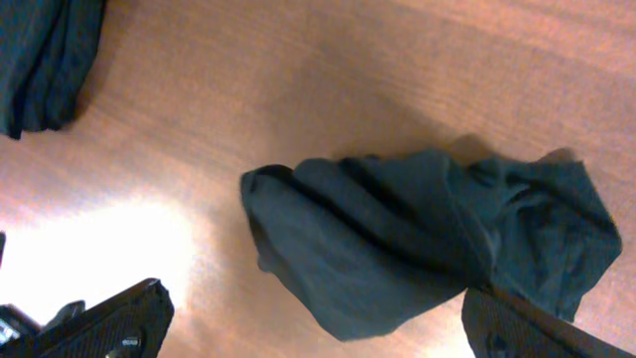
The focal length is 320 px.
the dark cloth at pixel 383,233 horizontal offset from tool tip ... 0.063 metres to the right.
gripper advance to level with the dark cloth at pixel 383,233 ... 0.186 metres.
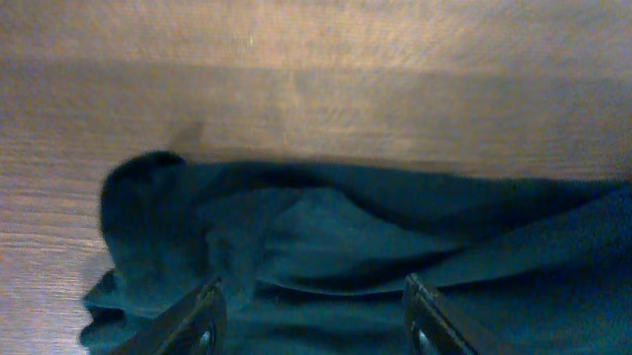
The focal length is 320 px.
gripper advance to level with the dark green garment at pixel 312,233 ... 0.062 metres.
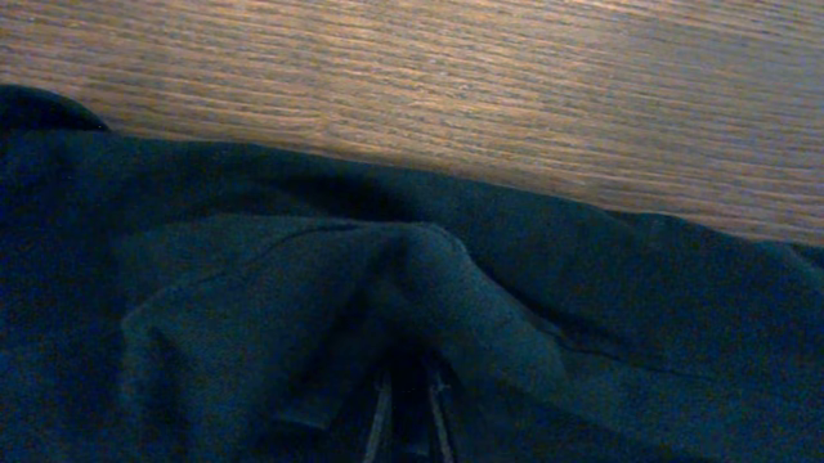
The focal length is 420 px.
gripper advance to level with the black garment at pixel 252,288 ... 0.010 metres.
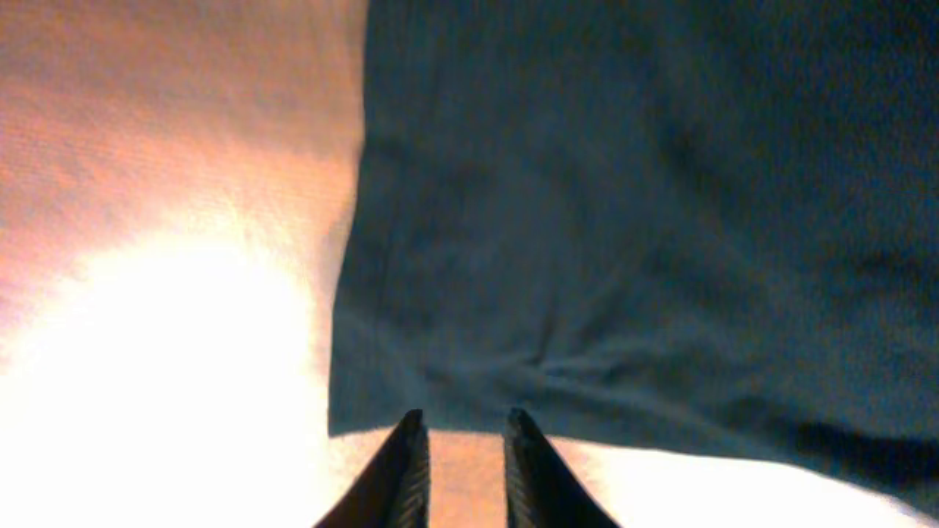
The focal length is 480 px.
gripper advance to level with the black cloth at pixel 640,266 ... 0.072 metres.
